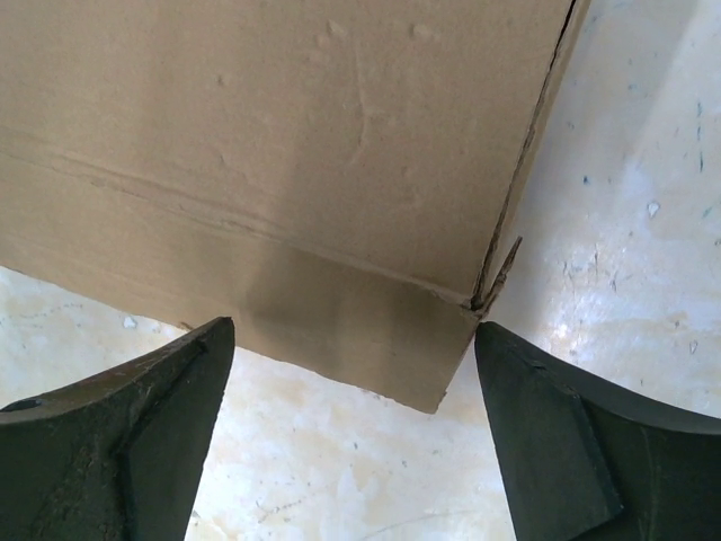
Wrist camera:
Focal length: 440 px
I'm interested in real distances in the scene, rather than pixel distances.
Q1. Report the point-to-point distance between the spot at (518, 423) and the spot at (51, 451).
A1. 3.8 in

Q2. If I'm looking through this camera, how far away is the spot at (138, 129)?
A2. Close to 5.6 in.

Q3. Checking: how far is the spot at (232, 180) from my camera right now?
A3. Roughly 5.5 in from the viewpoint.

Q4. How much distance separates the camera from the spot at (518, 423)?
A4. It's about 4.4 in away.

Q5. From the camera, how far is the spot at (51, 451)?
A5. Somewhere near 2.4 in.

